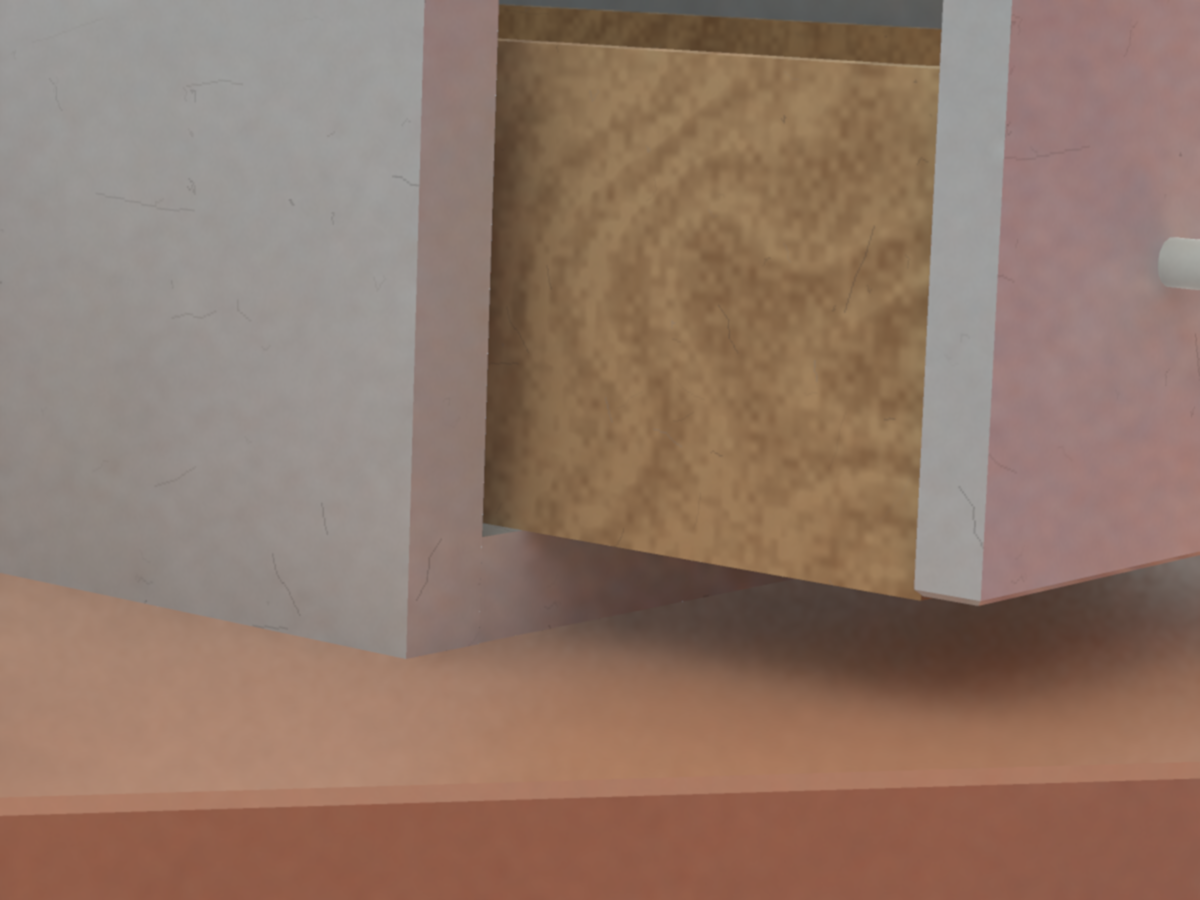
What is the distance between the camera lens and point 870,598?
63.6cm

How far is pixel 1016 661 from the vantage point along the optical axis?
1.919 feet

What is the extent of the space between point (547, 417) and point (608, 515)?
0.020 metres

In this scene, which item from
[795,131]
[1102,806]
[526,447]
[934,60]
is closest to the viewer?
[1102,806]

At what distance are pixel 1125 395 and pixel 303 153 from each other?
13.8 centimetres

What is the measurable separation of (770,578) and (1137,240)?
121mm

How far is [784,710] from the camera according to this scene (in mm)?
542

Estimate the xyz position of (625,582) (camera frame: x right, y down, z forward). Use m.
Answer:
(0.004, 0.023, 0.613)

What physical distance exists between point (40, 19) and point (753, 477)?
153 mm

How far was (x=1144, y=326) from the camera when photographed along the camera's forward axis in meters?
0.558

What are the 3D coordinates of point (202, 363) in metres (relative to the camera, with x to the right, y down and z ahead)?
(-0.067, -0.014, 0.593)

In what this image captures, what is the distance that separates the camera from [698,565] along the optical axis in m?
0.628

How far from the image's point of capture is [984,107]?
1.712 feet

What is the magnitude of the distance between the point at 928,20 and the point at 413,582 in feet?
0.839

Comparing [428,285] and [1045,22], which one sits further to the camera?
[428,285]

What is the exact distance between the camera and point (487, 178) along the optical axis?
571mm

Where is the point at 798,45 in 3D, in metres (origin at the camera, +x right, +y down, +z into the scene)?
(0.043, -0.088, 0.773)

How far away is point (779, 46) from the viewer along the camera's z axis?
0.776m

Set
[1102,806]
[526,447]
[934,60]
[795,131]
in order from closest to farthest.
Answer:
1. [1102,806]
2. [795,131]
3. [526,447]
4. [934,60]

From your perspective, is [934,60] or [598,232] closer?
[598,232]

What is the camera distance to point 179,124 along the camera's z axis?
0.591m

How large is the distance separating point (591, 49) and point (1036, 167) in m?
0.082
